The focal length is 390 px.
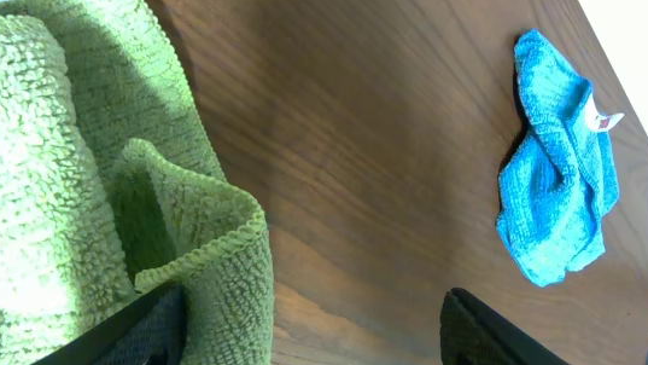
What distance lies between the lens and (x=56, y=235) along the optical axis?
111 mm

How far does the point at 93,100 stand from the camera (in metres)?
0.138

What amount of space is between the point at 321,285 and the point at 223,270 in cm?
14.8

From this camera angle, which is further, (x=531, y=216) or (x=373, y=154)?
(x=531, y=216)

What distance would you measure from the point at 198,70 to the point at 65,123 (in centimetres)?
7.4

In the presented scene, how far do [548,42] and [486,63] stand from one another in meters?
0.059

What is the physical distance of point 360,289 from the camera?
9.68 inches

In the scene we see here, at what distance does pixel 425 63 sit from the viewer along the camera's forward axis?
0.834 feet

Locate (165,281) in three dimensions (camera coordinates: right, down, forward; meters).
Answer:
(-0.035, 0.022, 0.086)

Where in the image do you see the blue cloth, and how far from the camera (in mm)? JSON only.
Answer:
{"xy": [559, 166], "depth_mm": 289}

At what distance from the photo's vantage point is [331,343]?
23.7cm

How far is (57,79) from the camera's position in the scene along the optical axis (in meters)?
0.108

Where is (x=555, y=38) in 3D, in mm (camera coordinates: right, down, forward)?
(203, -126, 343)

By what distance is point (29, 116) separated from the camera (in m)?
0.104

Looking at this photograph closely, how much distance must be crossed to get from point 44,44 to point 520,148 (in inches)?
12.27

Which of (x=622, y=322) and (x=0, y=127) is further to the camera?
(x=622, y=322)

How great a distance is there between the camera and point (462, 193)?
0.962 feet

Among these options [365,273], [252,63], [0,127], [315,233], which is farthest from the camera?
[365,273]
